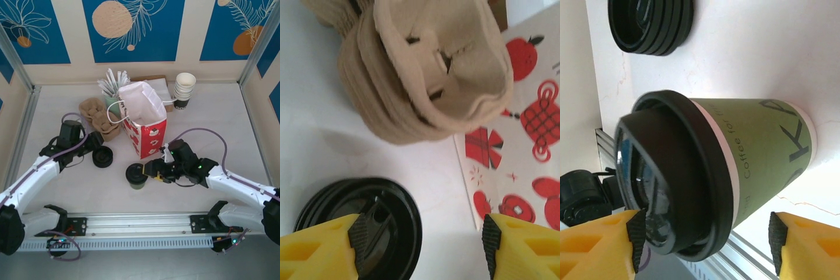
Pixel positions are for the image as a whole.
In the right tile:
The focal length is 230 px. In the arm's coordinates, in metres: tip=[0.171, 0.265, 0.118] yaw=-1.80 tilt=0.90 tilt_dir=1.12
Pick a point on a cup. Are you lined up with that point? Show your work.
Cup: pixel (752, 157)
Going straight down, the gripper lands at: (707, 221)
Offset right in the image ≈ -0.001 m
Offset up in the image ≈ 0.022 m
Image right, in the arm's axes = (cos(yaw), sin(yaw)) = (cos(-1.80), sin(-1.80)) = (-0.227, -0.974)
Image up, in the arm's axes = (-sin(yaw), cos(yaw)) = (0.974, -0.227)
Move = offset right × image right + offset up × image up = -0.001 × (-0.227, -0.974) + 0.022 × (0.974, -0.227) = (0.022, -0.004) m
New position = tip + move = (0.171, 0.265) + (0.022, -0.004) = (0.193, 0.261) m
Length of the move = √(0.022² + (-0.004)²) = 0.022 m
Lined up (within 0.02 m)? 0.022 ≥ 0.02, so no
